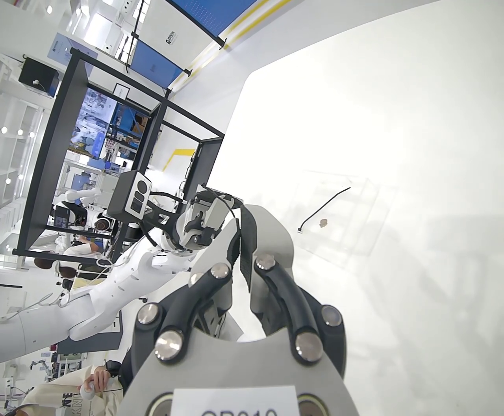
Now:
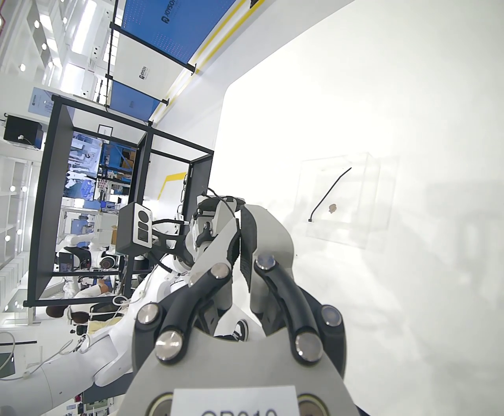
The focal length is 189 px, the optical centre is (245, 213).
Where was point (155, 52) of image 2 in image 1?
[186, 19]
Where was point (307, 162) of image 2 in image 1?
[310, 170]
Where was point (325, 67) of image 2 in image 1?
[351, 77]
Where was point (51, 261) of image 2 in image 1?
[46, 213]
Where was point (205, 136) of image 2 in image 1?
[220, 117]
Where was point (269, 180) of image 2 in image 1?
[270, 179]
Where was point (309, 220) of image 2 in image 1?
[299, 229]
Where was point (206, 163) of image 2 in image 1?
[215, 146]
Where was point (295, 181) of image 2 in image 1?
[294, 186]
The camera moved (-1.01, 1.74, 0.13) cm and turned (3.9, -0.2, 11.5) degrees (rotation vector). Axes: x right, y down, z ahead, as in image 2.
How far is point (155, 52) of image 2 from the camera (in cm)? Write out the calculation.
Same point in image 1: (186, 19)
Lens distortion: too large to triangulate
Depth ≈ 252.3 cm
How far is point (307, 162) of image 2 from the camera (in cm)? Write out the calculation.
Same point in image 1: (310, 170)
Lens distortion: small
With the camera's turn undone = (310, 170) rotated by (-3.9, 0.2, -11.5) degrees = (301, 171)
Parallax in y = 171 - 162 = 9 px, too small to triangulate
Depth ≈ 33.1 cm
